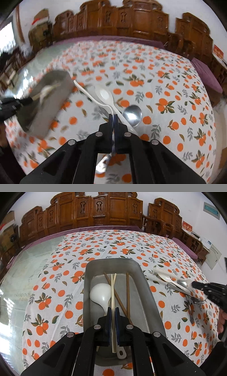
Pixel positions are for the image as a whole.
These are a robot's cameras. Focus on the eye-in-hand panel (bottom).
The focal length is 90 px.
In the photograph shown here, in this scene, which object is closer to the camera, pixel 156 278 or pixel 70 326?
pixel 70 326

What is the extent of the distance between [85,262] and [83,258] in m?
0.023

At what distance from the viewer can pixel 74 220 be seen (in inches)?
32.05

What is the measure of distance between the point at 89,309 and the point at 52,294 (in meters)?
0.122

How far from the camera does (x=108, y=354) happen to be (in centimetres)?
12.8

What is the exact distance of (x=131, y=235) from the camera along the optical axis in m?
0.449

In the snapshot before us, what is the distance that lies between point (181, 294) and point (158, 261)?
16.1cm

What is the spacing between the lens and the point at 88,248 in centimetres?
33.1

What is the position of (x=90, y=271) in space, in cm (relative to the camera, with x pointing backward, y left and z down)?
(-20.6, 5.5, -4.0)

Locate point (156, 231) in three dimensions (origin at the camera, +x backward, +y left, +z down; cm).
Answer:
(-65.2, -42.8, -57.0)

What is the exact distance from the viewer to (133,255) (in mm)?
309

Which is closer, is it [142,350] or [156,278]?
[142,350]

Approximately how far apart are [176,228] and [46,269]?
176.7 cm

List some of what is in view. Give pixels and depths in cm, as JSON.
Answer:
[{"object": "pale chopstick", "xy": [112, 305], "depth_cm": 13.8}, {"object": "metal tray", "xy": [143, 282], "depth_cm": 18.1}, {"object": "white ladle", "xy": [101, 293], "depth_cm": 17.6}]

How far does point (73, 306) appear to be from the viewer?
18.2cm

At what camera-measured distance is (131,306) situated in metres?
0.189

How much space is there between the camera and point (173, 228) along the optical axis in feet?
1.749

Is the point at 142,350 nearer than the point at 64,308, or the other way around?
the point at 142,350
